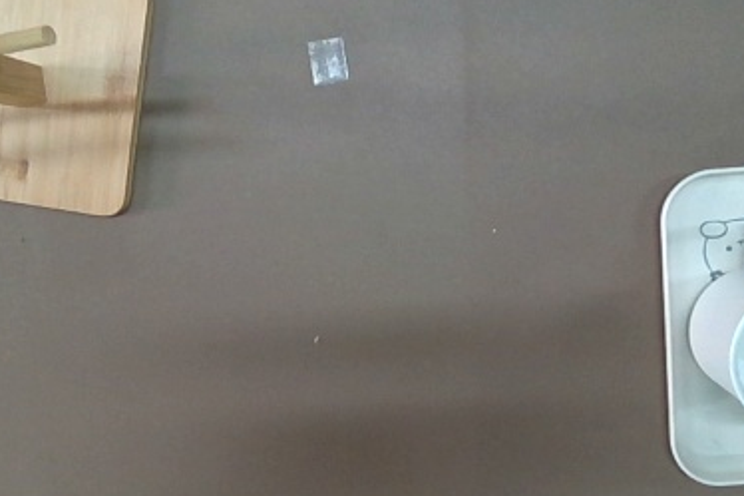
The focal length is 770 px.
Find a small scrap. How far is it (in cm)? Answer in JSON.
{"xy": [329, 62], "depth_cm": 52.7}
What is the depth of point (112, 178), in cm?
53.5
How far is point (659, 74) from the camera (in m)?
0.518
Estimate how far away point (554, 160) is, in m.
0.527
